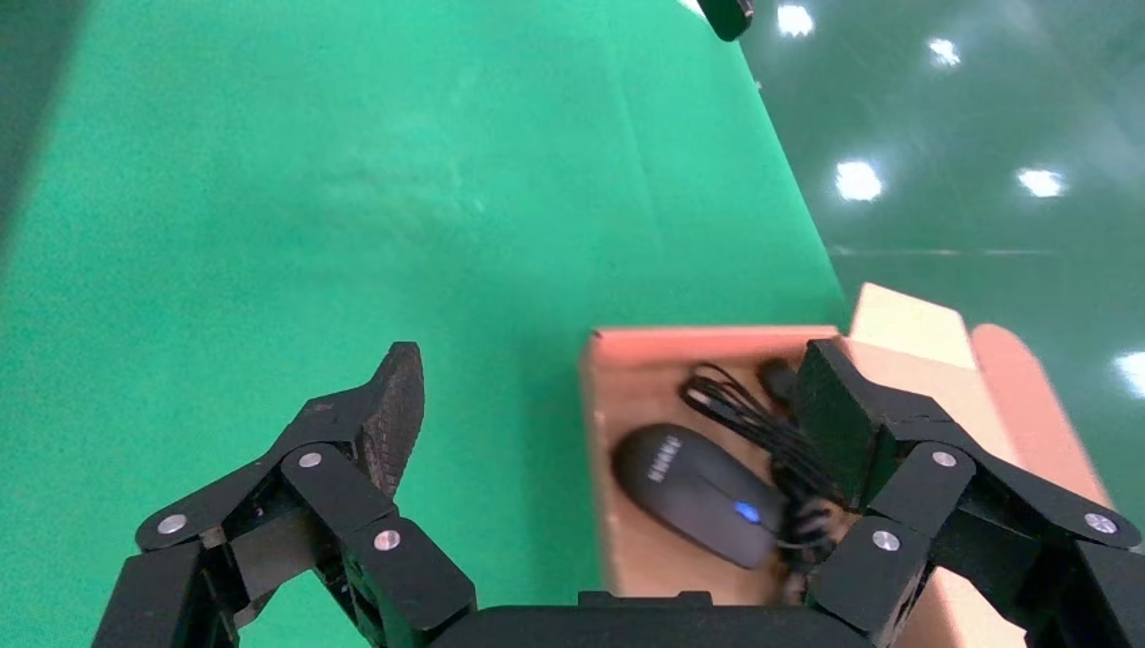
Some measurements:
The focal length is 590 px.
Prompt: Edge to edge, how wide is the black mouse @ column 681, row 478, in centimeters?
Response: About 5.7 cm.

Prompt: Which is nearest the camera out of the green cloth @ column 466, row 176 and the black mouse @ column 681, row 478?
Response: The nearer one is the black mouse.

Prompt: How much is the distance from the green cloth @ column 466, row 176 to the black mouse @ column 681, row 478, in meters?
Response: roughly 0.295 m

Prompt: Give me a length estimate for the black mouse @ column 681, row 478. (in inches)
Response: About 4.4 in, I think.

